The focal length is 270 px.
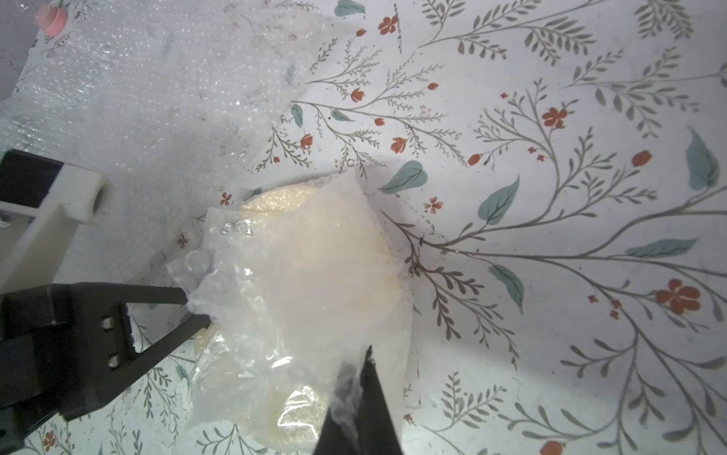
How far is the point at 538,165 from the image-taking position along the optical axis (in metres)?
0.168

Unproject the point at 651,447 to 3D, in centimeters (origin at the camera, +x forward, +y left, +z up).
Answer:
(13.1, -13.5, -9.6)

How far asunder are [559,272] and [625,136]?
0.268 feet

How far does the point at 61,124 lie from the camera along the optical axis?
339 millimetres

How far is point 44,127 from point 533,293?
57.5cm

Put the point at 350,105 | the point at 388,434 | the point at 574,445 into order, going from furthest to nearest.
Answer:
1. the point at 350,105
2. the point at 574,445
3. the point at 388,434

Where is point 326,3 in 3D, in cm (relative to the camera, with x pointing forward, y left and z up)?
(24.8, 3.4, 19.2)

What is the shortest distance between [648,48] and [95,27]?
61.2cm

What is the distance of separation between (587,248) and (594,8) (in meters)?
0.146

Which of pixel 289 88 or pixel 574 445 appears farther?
pixel 289 88

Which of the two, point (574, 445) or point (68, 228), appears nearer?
point (574, 445)

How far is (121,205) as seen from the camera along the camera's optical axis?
10.98 inches

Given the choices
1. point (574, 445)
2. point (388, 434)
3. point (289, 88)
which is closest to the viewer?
point (388, 434)

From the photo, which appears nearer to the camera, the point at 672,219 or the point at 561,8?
the point at 672,219

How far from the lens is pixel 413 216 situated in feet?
0.611

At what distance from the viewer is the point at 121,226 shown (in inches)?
10.76

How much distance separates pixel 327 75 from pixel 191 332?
21.3 centimetres

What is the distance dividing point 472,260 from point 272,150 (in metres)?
0.179

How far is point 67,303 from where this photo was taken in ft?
0.432

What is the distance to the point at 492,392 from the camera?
15.4 centimetres

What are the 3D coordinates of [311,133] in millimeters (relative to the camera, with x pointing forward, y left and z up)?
(225, 43, 73)

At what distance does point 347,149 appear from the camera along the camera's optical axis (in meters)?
0.212

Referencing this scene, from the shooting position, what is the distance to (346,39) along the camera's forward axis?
23.3cm
